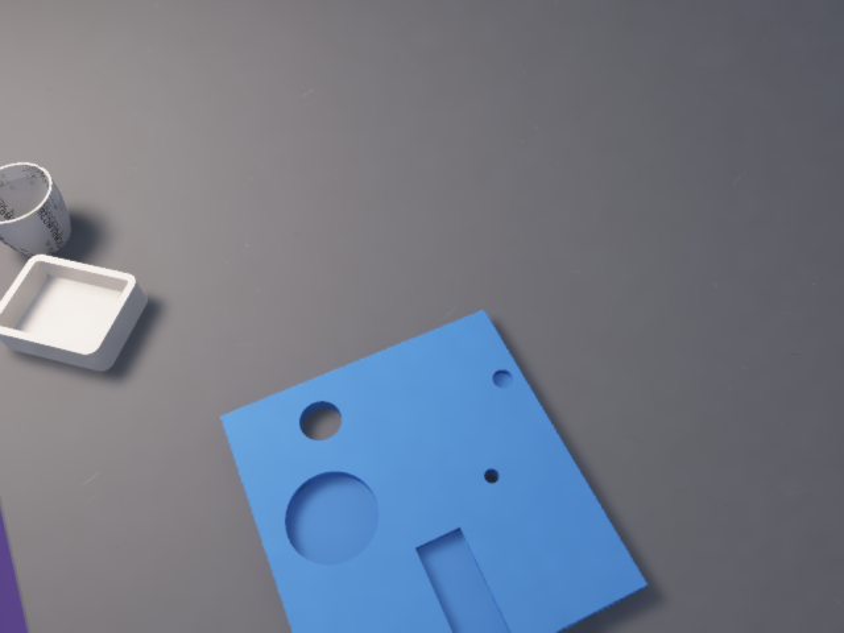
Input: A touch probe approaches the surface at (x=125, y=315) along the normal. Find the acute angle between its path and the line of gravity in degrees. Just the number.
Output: 89
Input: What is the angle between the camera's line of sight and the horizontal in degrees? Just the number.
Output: 58
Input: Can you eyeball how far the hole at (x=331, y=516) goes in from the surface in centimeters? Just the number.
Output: 0.7
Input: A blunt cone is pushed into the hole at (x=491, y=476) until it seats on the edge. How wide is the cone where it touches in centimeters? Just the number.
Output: 0.8
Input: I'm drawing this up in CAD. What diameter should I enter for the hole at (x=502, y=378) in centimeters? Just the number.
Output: 1.1
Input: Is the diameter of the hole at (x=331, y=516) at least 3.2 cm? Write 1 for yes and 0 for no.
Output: 1
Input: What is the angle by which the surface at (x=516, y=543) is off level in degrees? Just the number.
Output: 0
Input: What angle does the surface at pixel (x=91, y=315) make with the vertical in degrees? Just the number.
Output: 90
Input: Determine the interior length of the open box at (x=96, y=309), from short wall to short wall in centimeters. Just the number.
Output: 6.1
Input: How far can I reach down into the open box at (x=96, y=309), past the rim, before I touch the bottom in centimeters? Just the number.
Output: 1.6
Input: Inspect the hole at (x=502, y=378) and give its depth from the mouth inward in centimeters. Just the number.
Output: 0.5
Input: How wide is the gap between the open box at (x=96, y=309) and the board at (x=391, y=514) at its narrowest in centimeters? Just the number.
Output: 7.8
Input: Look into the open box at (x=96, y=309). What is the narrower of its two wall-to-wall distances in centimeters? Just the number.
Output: 4.6
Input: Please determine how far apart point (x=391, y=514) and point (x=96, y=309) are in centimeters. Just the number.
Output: 21.7
